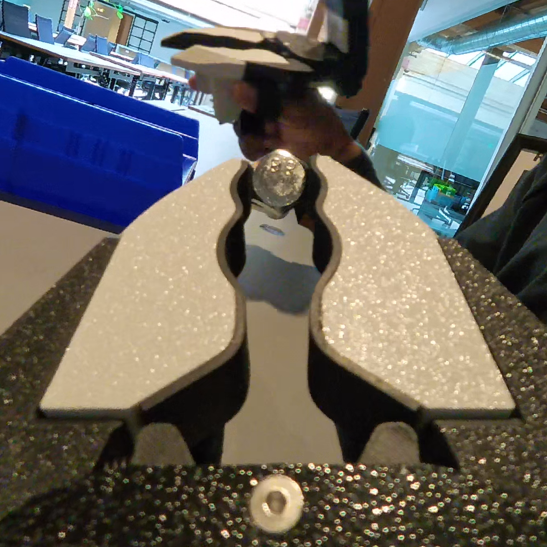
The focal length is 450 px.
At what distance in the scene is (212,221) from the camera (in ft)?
0.328

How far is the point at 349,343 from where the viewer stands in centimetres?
7.6

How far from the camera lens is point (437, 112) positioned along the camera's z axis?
15.128 feet

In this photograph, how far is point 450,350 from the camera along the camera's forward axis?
0.246 feet

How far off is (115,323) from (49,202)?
0.394m

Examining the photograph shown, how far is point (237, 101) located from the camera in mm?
347

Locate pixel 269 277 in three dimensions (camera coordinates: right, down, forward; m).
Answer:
(-0.003, -0.001, 0.445)

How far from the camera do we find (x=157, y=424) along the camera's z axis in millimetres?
69

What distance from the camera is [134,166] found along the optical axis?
1.323 ft

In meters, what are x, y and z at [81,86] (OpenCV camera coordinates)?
(-0.248, -0.245, 0.549)

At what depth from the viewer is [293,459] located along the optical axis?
237 mm
